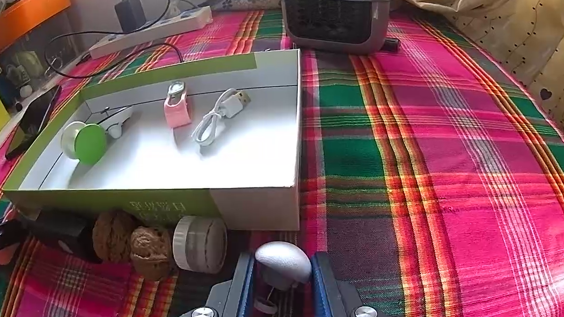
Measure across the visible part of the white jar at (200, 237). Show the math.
Physical span ≈ 2.6 cm
Endpoints: (197, 272), (202, 217)
Span in the image = sqrt((202 - 197)^2 + (272 - 217)^2) = 55 px
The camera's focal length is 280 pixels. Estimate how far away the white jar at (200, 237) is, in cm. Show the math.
Distance = focal length * physical span / span in the image = 280 * 2.6 / 55 = 13.2 cm
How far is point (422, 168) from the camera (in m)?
0.17
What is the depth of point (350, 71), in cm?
25.3
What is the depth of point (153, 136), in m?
0.21
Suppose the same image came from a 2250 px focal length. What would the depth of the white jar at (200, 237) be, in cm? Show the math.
Distance = focal length * physical span / span in the image = 2250 * 2.6 / 55 = 106.4 cm
